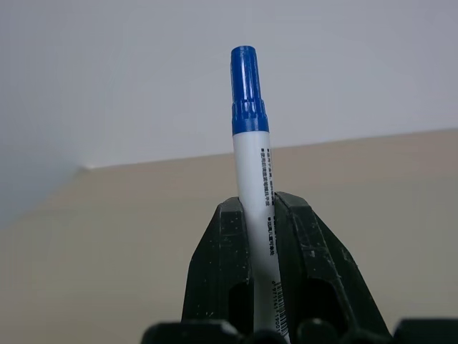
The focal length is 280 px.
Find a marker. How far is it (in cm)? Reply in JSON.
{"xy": [250, 125], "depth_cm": 9.2}
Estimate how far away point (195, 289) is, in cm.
6.1
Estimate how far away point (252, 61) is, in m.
0.096
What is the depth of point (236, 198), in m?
0.095
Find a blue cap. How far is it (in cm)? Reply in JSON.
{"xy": [248, 110], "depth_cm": 9.3}
